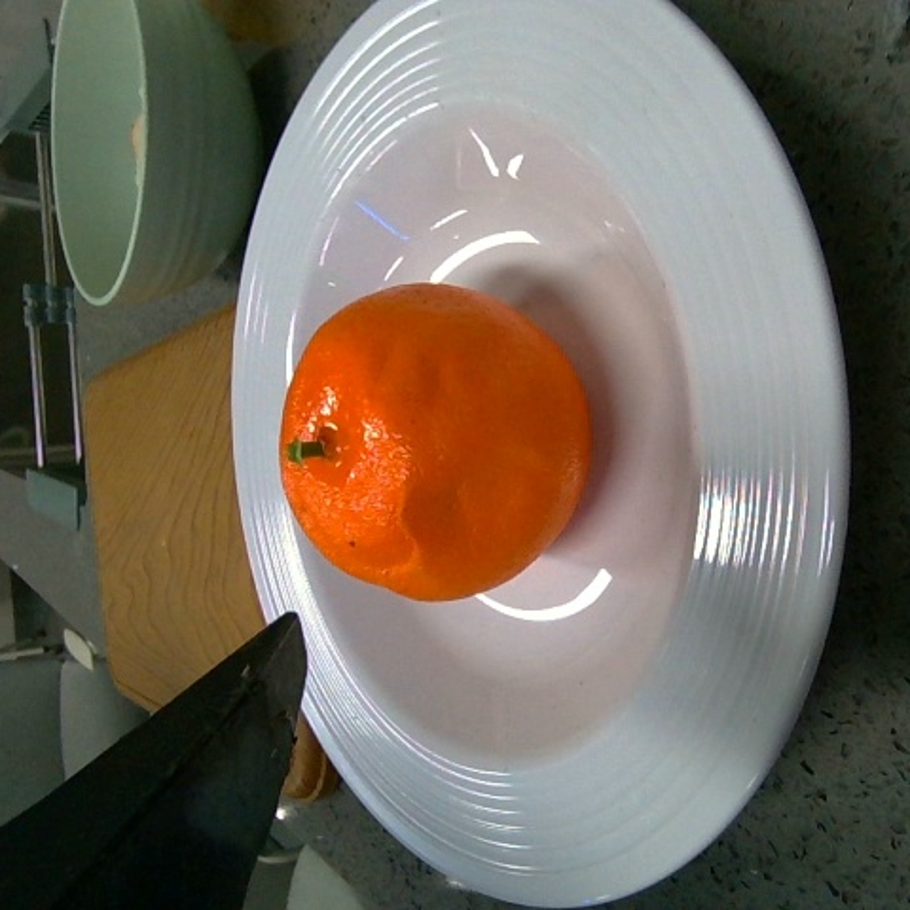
Robot gripper fingers open to 0.1 m: is the orange at pixel (436,427) narrow enough to fit between them? Write 1 for yes and 0 for no. 1
For the plate at pixel (560,730) to reach the orange at pixel (436,427), which vertical direction in the image does it need to move? up
